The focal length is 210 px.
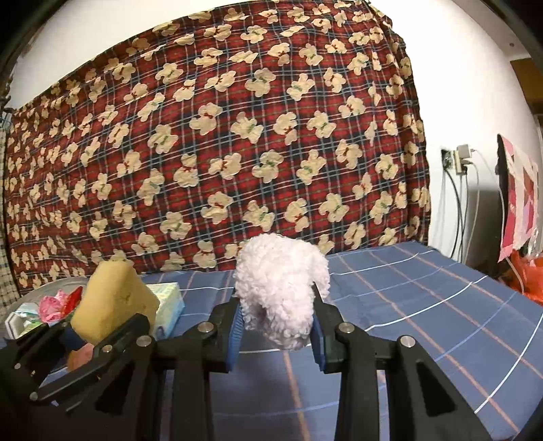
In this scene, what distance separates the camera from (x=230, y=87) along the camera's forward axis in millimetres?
386

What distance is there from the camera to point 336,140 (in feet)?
1.54

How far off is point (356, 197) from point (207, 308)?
430 millimetres

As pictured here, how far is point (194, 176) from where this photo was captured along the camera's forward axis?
437 millimetres

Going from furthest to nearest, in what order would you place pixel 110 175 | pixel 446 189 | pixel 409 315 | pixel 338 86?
1. pixel 446 189
2. pixel 338 86
3. pixel 110 175
4. pixel 409 315

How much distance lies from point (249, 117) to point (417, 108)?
0.50 m

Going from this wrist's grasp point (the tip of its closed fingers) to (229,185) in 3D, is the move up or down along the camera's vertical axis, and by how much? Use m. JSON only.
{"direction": "up", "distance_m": 0.145}

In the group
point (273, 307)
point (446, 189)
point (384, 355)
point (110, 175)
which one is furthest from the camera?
point (446, 189)

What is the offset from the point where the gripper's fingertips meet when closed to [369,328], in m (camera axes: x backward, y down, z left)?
(-0.111, 0.092, -0.129)

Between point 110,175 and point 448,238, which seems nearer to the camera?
point 110,175

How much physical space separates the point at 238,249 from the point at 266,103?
1.192ft

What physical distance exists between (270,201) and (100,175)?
0.46m

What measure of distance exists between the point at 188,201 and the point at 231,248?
0.511 feet

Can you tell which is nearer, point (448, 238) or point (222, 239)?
point (222, 239)

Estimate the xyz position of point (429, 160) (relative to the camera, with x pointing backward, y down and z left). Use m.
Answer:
(-0.524, -0.245, -0.523)

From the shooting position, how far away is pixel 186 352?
0.199ft

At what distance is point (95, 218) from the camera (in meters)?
0.41

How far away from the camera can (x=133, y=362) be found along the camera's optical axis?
0.169 ft

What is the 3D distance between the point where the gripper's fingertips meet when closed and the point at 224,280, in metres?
0.34

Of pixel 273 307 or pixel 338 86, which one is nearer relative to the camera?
pixel 273 307

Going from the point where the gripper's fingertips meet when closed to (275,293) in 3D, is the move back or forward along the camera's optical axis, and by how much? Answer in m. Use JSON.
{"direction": "back", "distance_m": 0.034}

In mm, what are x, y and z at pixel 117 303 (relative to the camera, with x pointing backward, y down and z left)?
(-101, 45, 101)

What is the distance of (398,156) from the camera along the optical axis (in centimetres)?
49.5

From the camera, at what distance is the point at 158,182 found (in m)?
0.42

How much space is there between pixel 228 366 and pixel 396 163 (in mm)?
617

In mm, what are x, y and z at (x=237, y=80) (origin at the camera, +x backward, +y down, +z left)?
(-381, -355, 84)

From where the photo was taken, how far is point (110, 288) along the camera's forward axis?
103mm
